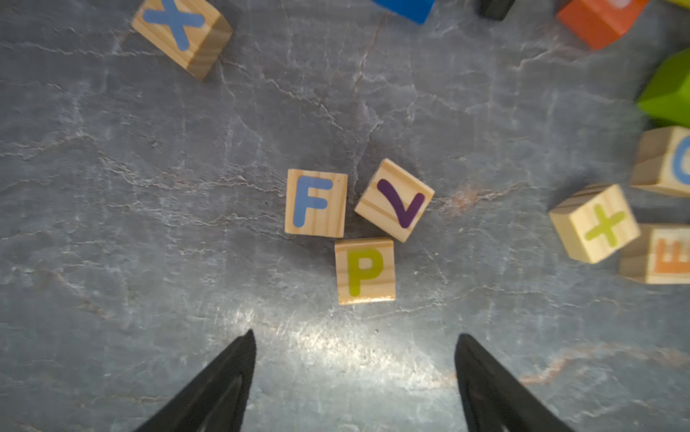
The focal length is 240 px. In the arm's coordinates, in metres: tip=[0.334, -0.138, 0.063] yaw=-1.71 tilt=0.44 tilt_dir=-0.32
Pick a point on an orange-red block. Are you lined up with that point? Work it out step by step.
Orange-red block: pixel (600, 20)
Where the gripper would land: (340, 304)
Offset right in the image: about 0.127 m
Offset up in the image: about 0.138 m
Image right, in the arm's axes = (cos(yaw), sin(yaw)) = (cos(-1.71), sin(-1.71)) = (-0.139, -0.990)
Image up, in the arm's axes = (-sin(yaw), cos(yaw)) = (0.990, -0.139)
Move = offset right * image right + offset up * image up = 0.127 * (-0.139, -0.990) + 0.138 * (0.990, -0.139) = (0.119, -0.145) m
New position = tip + move = (0.334, -0.138) + (0.119, -0.145) = (0.453, -0.283) m
Distance to move = sqrt(0.119^2 + (-0.145)^2) = 0.188 m
Lined up (within 0.02 m)? 0.188 >= 0.02, so no
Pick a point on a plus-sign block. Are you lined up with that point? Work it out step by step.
Plus-sign block: pixel (185, 27)
Where the gripper would land: (340, 304)
Offset right in the image: about -0.072 m
Offset up in the image: about 0.129 m
Image right, in the arm's axes = (cos(yaw), sin(yaw)) = (cos(-1.71), sin(-1.71)) = (-0.139, -0.990)
Image up, in the arm's axes = (-sin(yaw), cos(yaw)) = (0.990, -0.139)
Move = offset right * image right + offset up * image up = -0.072 * (-0.139, -0.990) + 0.129 * (0.990, -0.139) = (0.138, 0.053) m
New position = tip + move = (0.334, -0.138) + (0.138, 0.053) = (0.472, -0.085) m
Distance to move = sqrt(0.138^2 + 0.053^2) = 0.148 m
Lined up (within 0.02 m)? 0.148 >= 0.02, so no
